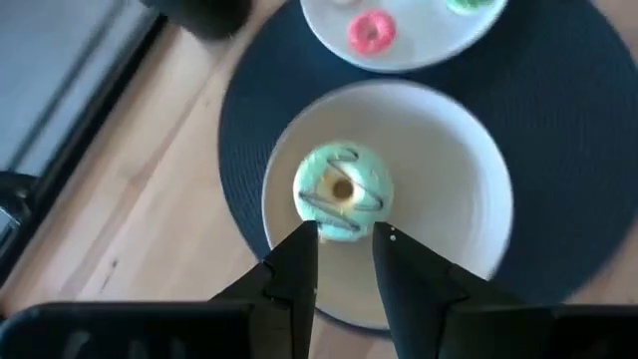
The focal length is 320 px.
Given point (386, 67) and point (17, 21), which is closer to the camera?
point (386, 67)

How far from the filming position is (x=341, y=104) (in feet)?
0.938

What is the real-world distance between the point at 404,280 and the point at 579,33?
1.083 ft

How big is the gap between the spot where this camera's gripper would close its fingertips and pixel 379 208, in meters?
0.150

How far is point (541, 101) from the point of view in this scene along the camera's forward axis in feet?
0.909

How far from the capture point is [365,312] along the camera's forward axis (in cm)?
24.7

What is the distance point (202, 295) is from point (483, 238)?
250 mm

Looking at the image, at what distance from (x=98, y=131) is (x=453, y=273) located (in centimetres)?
42.0

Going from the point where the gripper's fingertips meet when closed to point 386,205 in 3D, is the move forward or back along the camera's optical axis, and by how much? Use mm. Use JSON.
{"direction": "forward", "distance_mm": 148}

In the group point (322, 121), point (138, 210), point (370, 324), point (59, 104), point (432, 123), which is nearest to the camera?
point (370, 324)

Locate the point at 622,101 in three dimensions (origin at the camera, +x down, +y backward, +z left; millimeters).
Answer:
(-67, -265, -249)

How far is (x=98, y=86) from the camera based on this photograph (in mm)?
365

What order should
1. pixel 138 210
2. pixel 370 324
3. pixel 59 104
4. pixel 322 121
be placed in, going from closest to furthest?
1. pixel 370 324
2. pixel 322 121
3. pixel 138 210
4. pixel 59 104

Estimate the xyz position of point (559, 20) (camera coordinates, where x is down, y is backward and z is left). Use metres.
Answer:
(-0.146, -0.288, -0.215)

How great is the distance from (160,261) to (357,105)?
0.244m

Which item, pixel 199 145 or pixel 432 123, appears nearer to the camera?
pixel 432 123

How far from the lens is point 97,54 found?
0.377 m

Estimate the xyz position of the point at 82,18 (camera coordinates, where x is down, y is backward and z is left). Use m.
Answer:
(-0.204, -0.396, 0.297)

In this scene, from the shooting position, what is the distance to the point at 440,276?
69 mm

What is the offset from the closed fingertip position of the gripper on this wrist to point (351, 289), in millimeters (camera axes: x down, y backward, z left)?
(68, -153, -14)

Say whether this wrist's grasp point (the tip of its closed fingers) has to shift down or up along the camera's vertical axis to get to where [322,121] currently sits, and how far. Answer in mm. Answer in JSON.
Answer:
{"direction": "up", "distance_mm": 74}

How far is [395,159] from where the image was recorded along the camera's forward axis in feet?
0.943

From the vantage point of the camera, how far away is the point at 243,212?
1.020ft

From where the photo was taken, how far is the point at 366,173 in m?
0.259

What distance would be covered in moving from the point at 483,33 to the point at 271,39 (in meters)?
0.210

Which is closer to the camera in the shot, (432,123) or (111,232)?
(432,123)

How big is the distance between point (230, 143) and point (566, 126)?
305 millimetres
